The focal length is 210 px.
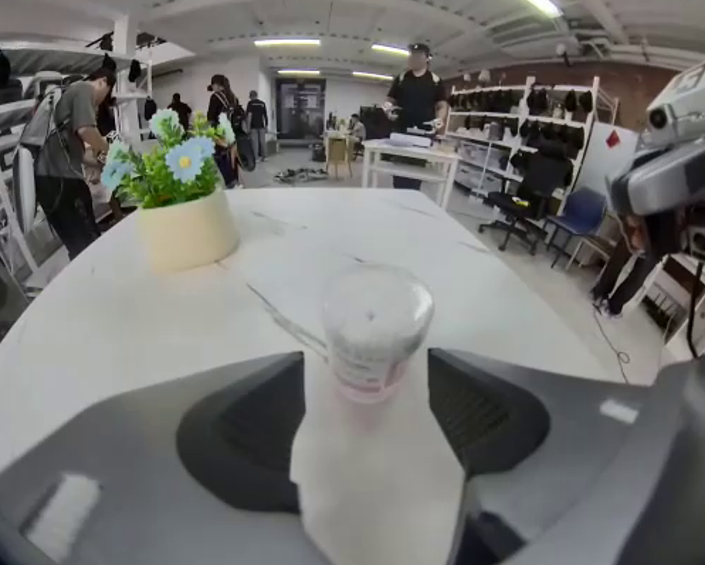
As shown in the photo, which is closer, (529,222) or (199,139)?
(199,139)

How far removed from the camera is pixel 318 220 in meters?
0.34

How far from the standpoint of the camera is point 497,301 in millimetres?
205

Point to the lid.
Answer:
(378, 300)

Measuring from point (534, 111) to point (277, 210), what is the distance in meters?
3.44

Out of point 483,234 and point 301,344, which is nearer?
point 301,344

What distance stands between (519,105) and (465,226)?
205.4cm

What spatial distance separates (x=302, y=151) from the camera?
5367mm

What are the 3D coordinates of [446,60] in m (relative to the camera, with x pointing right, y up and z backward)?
(2.112, 4.985, -2.982)

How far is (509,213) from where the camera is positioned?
1860 mm

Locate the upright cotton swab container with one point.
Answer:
(375,332)

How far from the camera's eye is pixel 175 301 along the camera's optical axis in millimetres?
181

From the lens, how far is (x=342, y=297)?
0.11m

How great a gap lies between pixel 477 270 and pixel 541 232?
7.904ft

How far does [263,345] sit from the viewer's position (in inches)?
6.28

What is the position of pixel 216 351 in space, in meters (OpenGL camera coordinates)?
(-0.105, -0.056, -0.150)

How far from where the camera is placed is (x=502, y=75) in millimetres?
1967

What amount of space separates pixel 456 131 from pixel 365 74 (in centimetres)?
307.3
